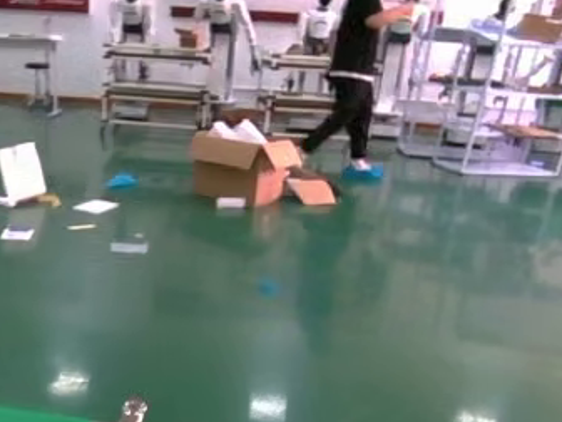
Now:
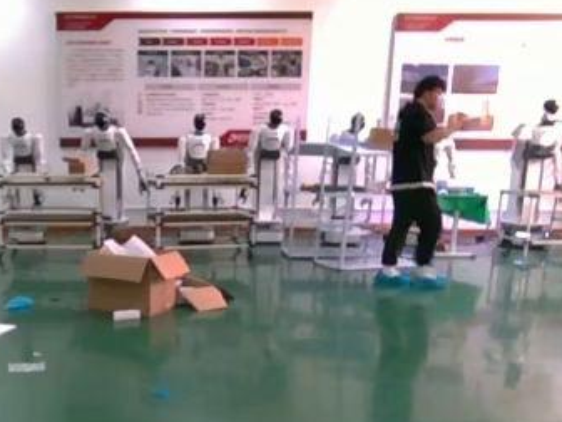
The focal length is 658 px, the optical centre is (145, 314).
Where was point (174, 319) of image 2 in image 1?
[279, 211]
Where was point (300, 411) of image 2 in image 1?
[405, 320]
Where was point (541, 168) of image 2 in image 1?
out of view
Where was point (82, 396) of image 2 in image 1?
[182, 282]
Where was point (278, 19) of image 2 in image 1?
out of view
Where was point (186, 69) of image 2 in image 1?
out of view
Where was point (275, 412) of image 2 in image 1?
[378, 319]
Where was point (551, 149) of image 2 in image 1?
out of view
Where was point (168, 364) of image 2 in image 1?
[269, 258]
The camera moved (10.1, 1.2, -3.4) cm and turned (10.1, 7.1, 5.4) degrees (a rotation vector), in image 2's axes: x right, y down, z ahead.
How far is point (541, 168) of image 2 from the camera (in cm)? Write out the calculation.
In image 1: out of view, so can't triangulate
Depth by eye ≈ 688.9 cm
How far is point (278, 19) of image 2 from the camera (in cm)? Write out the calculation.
In image 1: out of view, so can't triangulate
Depth by eye ≈ 712.7 cm
